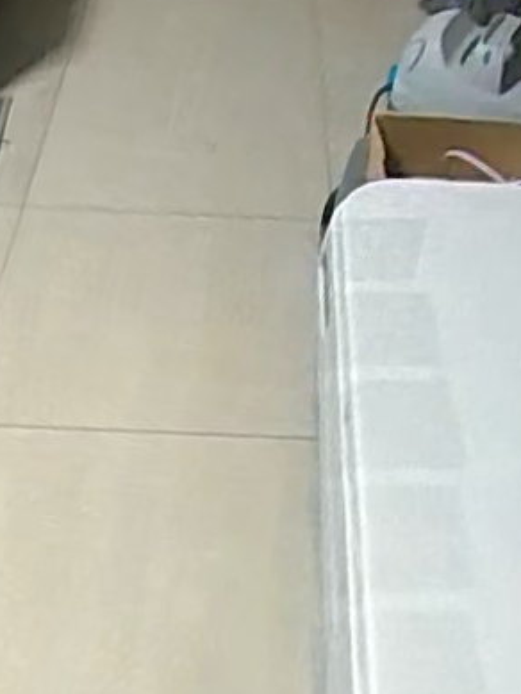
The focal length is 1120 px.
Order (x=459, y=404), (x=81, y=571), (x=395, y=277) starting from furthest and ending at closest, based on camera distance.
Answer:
(x=81, y=571) → (x=395, y=277) → (x=459, y=404)

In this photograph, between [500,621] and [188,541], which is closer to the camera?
[500,621]

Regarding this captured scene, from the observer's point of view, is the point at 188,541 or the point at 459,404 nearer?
the point at 459,404

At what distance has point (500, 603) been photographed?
0.363m

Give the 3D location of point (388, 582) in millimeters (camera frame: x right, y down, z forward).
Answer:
(42, 77, 366)

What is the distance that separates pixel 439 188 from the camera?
54.6 cm

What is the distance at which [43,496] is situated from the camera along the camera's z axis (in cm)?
139.2

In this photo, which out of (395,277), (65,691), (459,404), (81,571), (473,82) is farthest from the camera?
(473,82)

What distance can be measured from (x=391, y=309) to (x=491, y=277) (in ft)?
0.172

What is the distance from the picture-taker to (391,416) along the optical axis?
0.428 metres

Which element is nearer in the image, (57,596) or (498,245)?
(498,245)

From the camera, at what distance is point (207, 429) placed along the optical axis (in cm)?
150.8

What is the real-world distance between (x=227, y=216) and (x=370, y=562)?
5.081ft

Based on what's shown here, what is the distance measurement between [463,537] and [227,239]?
151.5 cm

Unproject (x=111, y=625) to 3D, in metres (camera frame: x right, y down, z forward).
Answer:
(-0.166, 0.310, 1.243)

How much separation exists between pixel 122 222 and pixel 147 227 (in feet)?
0.142

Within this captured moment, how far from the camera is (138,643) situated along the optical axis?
1.221 m

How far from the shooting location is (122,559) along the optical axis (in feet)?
4.338

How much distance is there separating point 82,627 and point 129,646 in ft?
0.202

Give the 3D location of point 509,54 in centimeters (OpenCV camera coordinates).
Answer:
(34.6, -40.6, 154.7)

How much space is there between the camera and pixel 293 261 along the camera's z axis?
1.839 meters

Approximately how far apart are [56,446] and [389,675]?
1143 mm

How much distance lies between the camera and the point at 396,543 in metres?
0.379
